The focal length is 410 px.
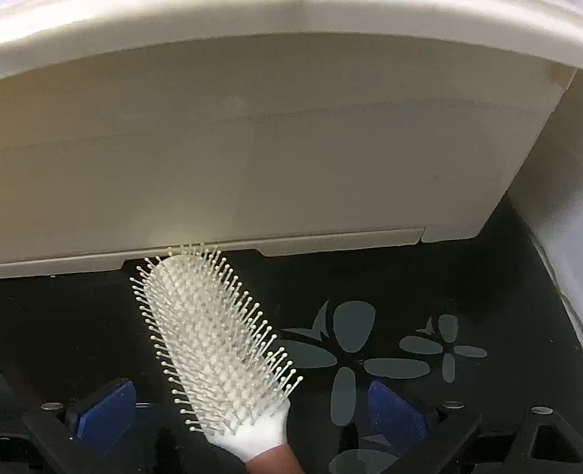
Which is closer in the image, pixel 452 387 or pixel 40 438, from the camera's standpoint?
pixel 40 438

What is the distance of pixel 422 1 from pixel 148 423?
0.194m

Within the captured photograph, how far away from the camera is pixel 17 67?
0.297 feet

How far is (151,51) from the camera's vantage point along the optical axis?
12.0 centimetres

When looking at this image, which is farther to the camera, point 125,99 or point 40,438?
point 125,99

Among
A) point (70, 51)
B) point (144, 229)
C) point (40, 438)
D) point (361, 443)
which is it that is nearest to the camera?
point (40, 438)

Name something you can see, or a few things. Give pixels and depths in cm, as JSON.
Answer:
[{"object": "black tabletop", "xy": [503, 288], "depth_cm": 22.4}, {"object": "cream bin", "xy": [199, 167], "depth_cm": 17.2}, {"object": "brush", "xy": [216, 343], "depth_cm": 16.4}]

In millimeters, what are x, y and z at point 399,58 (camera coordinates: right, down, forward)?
(40, -65, 137)

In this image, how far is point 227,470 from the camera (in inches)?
6.08

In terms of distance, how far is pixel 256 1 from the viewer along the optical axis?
9.3cm

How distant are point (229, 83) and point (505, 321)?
0.189 metres

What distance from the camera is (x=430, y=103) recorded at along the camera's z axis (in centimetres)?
15.8

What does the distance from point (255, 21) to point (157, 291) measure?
141mm

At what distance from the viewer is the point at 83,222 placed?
0.187 meters

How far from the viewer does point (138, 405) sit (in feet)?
0.560

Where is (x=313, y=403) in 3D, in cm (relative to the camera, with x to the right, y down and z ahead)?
(1.1, 7.6, 17.8)

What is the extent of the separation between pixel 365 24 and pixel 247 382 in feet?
0.426

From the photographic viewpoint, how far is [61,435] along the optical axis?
0.235ft
